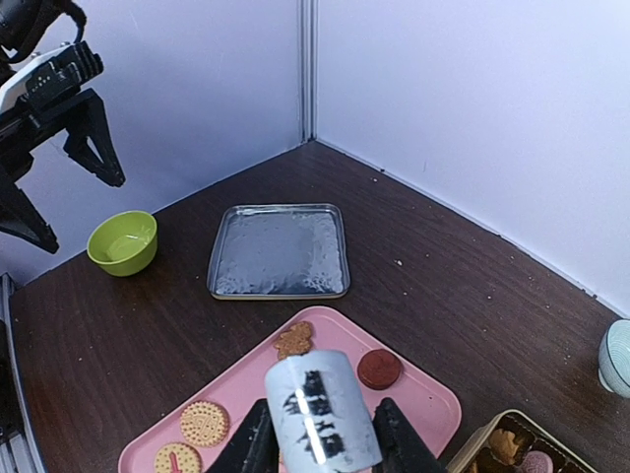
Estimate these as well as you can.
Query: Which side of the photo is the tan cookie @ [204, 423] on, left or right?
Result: left
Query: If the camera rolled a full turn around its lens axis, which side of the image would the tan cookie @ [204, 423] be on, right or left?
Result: left
